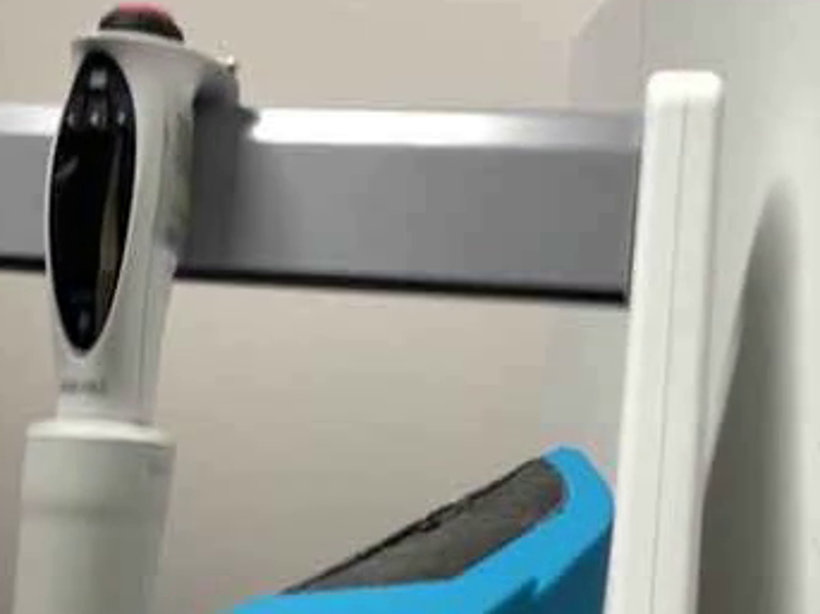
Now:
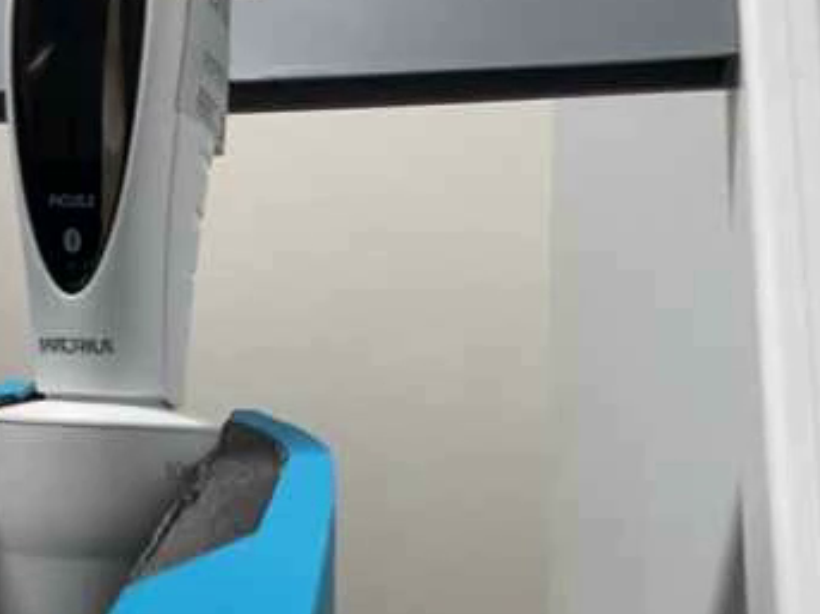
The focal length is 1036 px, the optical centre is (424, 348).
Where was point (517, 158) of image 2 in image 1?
hidden
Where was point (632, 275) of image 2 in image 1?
[595, 419]
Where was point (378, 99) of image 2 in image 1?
[304, 285]
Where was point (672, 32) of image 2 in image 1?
[571, 260]
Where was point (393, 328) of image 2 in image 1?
[420, 393]
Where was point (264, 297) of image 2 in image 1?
[298, 350]
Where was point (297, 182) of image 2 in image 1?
hidden
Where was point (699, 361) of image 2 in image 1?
hidden
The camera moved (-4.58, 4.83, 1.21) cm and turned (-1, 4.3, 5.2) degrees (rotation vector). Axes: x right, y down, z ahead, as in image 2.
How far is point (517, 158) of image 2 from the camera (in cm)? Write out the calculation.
In image 1: hidden, so can't triangulate
Depth ≈ 93.6 cm
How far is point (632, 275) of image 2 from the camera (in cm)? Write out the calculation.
In image 1: (595, 419)
Lens distortion: small
Corrected for the turn = (595, 419) rotated by (1, -4.3, -5.2) degrees = (521, 388)
Disparity in y = 388 − 275 = 113 px
Pixels from centre = 388 − 348 = 40 px
Depth = (focal length × move down − pixels from centre × move ahead) ÷ disparity = (1036 × 4.83 − 40 × 1.21) ÷ 113 = (5003.88 − 48.4) ÷ 113 = 4955.48 ÷ 113 = 43.9 cm
